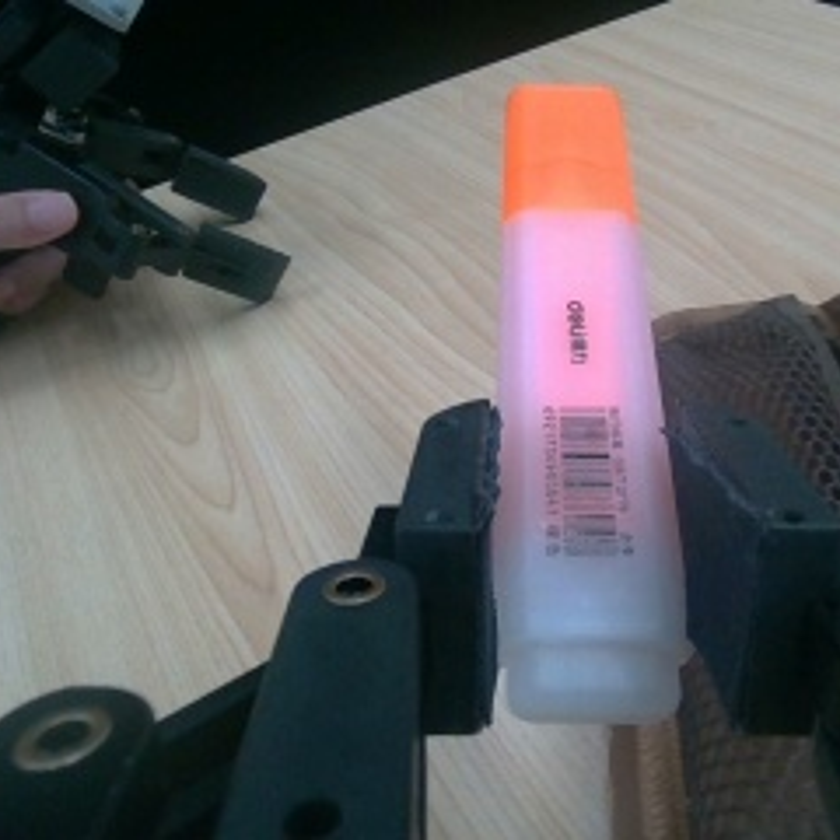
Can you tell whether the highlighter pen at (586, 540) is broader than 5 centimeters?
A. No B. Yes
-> A
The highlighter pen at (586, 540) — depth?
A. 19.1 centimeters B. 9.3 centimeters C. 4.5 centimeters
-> B
